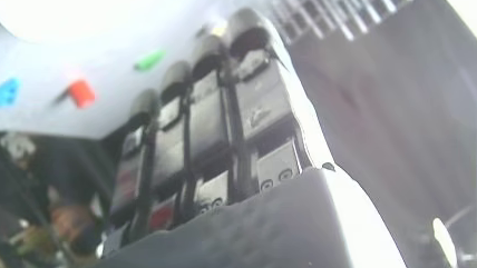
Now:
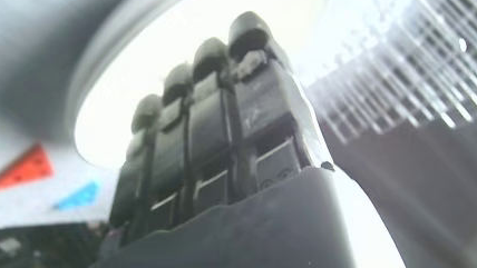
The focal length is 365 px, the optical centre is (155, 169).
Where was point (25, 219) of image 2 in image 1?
out of view
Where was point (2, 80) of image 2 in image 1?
out of view
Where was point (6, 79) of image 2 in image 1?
out of view
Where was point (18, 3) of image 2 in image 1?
out of view
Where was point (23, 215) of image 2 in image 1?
out of view
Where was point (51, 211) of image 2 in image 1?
out of view
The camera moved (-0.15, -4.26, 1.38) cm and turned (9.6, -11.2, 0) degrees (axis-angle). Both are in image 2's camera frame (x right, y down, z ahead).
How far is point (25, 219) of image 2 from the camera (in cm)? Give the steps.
In image 1: out of view, so can't triangulate
Depth by eye: about 39.8 cm
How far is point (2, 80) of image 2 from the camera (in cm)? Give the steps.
In image 1: out of view, so can't triangulate
Depth by eye: about 19.2 cm
